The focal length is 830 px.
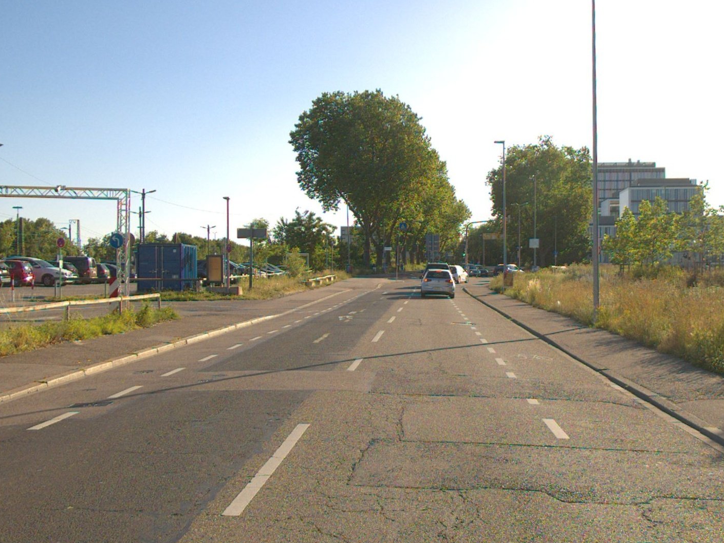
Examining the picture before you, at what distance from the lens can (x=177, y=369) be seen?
486 inches

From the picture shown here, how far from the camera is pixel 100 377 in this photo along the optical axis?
12.0 m

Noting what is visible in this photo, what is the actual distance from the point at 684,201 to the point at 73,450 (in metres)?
38.9

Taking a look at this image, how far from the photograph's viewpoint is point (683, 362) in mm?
12722

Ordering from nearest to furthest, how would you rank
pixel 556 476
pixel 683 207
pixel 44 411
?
pixel 556 476 < pixel 44 411 < pixel 683 207

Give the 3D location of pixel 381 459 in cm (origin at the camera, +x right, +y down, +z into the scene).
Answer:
(15, 141, 650)

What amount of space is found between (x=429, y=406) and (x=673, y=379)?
4.01 m

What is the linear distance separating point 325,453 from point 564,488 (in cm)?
200

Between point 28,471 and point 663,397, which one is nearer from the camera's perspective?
point 28,471

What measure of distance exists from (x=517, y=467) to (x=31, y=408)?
5650mm

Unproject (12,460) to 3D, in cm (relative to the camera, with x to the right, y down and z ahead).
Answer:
(-277, 143, 674)

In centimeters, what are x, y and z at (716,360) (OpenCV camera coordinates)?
(542, 130, 1242)

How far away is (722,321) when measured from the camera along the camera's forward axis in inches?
529

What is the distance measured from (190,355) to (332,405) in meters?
6.21

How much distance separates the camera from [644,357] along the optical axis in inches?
539

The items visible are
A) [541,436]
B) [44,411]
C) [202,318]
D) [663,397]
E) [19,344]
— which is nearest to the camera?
[541,436]

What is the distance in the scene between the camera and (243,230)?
144 feet

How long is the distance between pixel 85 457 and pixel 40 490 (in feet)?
3.25

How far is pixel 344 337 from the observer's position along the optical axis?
16.7 meters

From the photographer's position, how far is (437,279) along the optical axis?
4269 centimetres

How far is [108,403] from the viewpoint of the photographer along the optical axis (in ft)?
31.6

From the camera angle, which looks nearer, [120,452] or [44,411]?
[120,452]

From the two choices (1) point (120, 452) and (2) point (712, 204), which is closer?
(1) point (120, 452)
